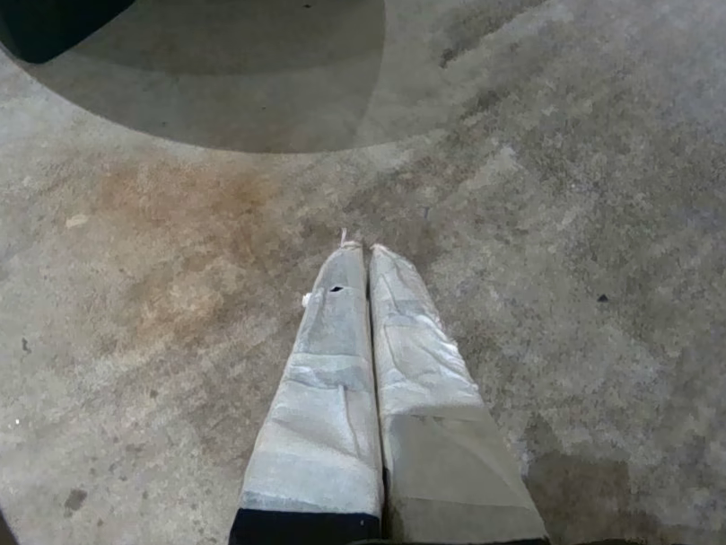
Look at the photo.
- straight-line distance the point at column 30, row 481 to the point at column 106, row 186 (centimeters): 37.7
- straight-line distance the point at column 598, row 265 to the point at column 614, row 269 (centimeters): 2.2
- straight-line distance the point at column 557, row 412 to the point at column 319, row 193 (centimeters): 40.5
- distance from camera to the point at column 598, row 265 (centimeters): 79.3
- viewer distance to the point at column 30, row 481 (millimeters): 596
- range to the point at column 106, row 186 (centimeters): 74.8
